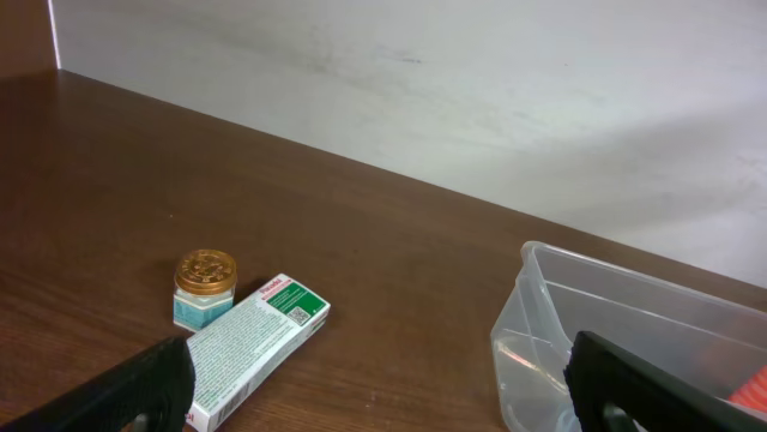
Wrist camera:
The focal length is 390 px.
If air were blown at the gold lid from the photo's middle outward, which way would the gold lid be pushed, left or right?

Left.

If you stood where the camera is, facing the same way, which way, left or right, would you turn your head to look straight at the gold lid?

Left.

